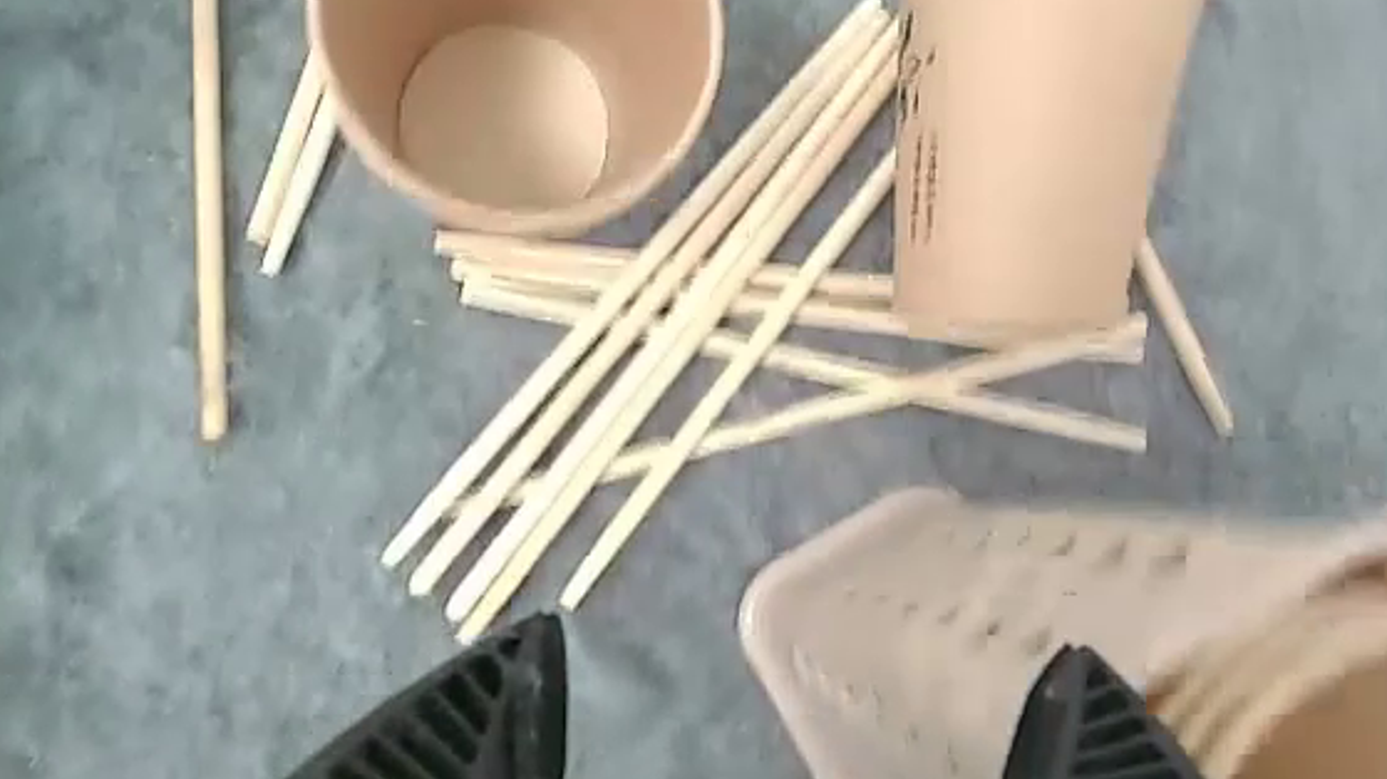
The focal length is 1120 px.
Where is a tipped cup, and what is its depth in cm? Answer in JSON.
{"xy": [1050, 117], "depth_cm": 23.9}
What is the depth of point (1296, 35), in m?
0.329
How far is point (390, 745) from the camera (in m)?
0.105
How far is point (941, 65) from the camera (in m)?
0.249
